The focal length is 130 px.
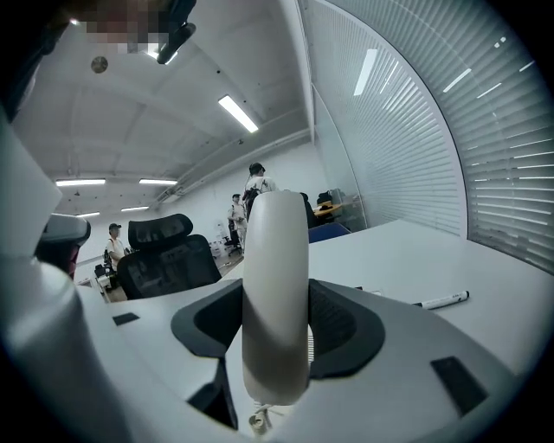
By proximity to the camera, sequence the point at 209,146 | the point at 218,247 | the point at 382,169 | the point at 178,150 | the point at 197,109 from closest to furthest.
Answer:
the point at 382,169 < the point at 197,109 < the point at 178,150 < the point at 209,146 < the point at 218,247

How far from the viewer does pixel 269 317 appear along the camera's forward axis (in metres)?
0.075

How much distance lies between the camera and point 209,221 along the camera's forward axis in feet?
15.107

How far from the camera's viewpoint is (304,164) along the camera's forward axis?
3532 millimetres

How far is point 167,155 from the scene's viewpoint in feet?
9.999

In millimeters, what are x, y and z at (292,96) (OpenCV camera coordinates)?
(334, -2902, 2451)

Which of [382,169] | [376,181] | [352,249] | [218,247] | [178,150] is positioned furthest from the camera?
[218,247]

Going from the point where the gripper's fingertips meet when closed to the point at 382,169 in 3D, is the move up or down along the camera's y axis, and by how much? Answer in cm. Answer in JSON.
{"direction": "up", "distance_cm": 35.9}

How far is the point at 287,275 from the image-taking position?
0.083 m

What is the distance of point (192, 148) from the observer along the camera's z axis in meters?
3.368

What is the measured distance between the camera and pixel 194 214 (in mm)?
4756

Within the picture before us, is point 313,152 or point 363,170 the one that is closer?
point 363,170

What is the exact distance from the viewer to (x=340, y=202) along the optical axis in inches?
92.53

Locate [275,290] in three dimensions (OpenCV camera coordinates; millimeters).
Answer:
(-2, 48, 80)

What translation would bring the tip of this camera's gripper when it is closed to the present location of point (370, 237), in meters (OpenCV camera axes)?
(0.449, 0.043, 0.437)

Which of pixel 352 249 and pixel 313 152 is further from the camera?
pixel 313 152

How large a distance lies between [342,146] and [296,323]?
1.604m

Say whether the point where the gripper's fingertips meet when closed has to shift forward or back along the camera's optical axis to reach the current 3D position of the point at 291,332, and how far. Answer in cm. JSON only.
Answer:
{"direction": "back", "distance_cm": 3.4}

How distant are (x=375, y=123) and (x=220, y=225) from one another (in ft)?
15.872

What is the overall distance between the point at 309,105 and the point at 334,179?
1.372m

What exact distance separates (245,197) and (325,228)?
0.898 meters

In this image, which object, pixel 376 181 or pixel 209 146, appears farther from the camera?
pixel 209 146

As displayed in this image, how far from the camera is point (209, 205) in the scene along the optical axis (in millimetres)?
4510

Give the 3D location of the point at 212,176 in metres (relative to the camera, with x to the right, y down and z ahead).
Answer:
(-2.139, -1.350, 3.887)

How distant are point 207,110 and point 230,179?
2.224 meters

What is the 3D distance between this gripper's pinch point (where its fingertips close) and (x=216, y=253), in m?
4.980

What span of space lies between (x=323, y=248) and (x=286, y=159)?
3523mm
